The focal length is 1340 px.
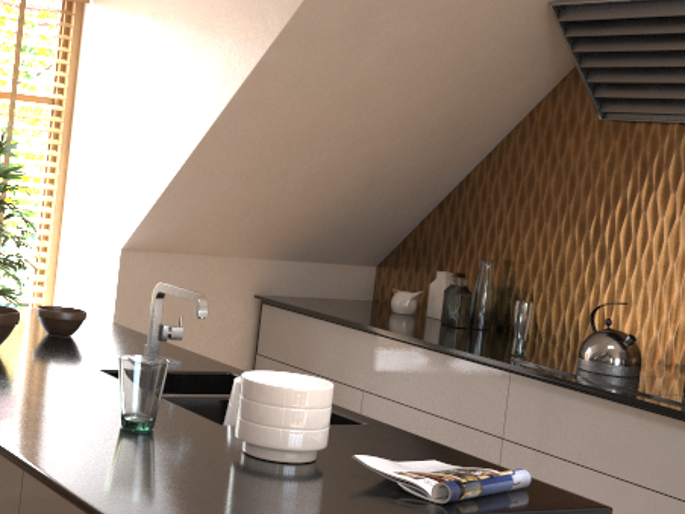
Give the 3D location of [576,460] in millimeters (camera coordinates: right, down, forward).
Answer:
(694, 605, 4129)

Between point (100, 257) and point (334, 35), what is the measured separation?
59.7 inches

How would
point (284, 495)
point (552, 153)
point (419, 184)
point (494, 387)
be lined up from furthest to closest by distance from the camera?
1. point (419, 184)
2. point (552, 153)
3. point (494, 387)
4. point (284, 495)

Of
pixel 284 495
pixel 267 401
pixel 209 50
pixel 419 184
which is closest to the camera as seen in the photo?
pixel 284 495

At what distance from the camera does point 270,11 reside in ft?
14.6

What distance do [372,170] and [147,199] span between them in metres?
0.89

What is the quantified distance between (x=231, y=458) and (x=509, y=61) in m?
2.73

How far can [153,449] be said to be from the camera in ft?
8.32

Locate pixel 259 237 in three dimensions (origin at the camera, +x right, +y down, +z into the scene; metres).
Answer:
(-0.34, -0.08, 5.47)

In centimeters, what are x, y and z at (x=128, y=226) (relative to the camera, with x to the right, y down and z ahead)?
(-84, -12, 521)

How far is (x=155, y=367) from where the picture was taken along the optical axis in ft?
8.73

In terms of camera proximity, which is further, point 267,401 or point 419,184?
point 419,184

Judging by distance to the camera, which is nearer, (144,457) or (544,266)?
(144,457)

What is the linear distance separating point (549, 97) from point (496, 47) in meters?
0.44

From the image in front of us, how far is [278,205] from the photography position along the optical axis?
5302mm

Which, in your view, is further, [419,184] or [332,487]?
[419,184]

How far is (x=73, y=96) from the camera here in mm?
5697

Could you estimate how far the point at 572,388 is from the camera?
4186 millimetres

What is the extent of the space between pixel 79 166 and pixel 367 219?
1.24 metres

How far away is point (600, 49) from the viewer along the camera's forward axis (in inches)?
182

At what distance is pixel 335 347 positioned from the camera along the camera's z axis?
516 cm

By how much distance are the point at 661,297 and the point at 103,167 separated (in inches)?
88.0

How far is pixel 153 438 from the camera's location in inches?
103
